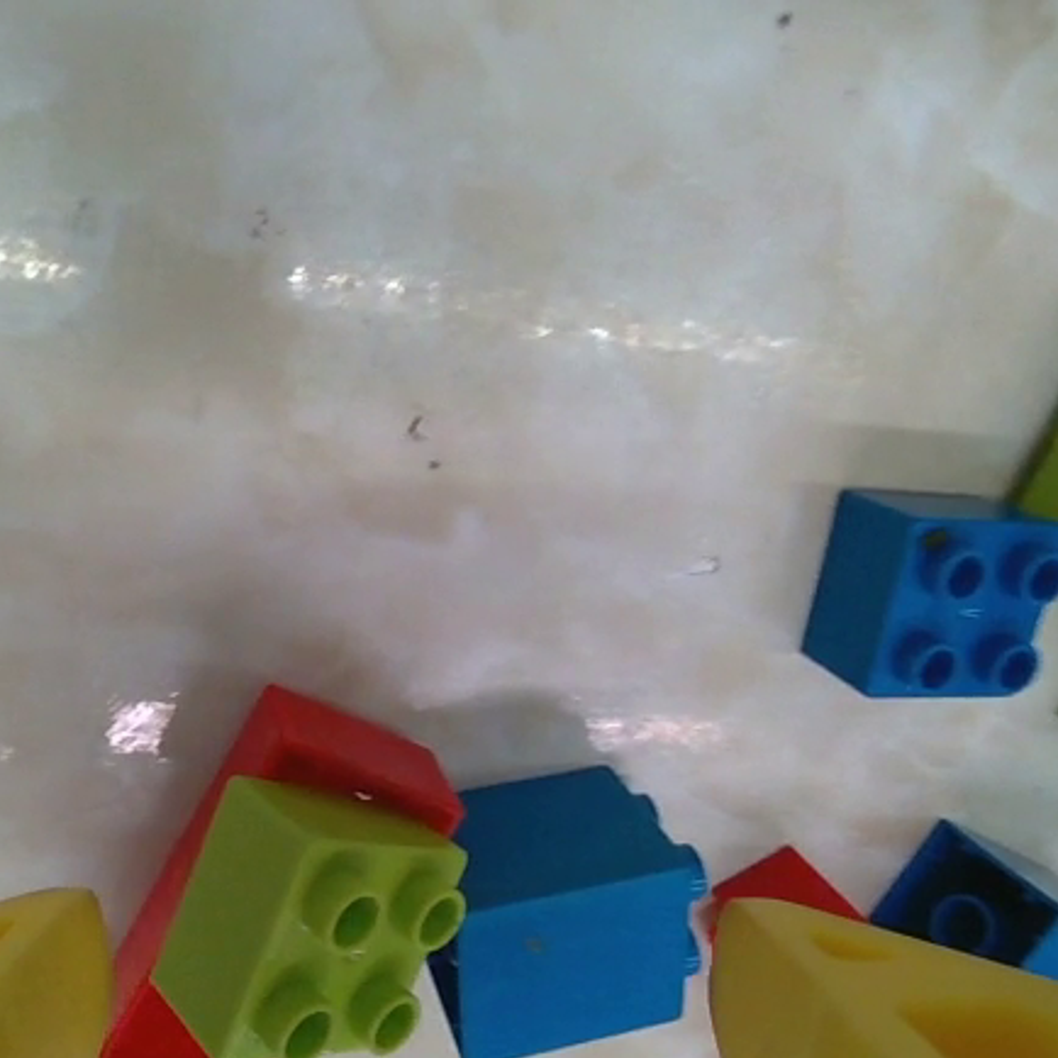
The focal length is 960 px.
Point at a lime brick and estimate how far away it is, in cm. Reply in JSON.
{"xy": [310, 922], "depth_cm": 12.3}
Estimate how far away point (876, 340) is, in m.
0.159
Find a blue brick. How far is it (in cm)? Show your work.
Position in the image: (566, 915)
Endpoints: (533, 779), (597, 1039)
Size in pixels = √((597 - 533)² + (1039 - 779)²) = 268 px
True size ≈ 4.4 cm
Depth = focal length · true size / size in pixels = 960 · 4.4 / 268 = 15.8 cm
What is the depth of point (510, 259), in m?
0.141
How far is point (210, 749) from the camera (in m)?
0.158
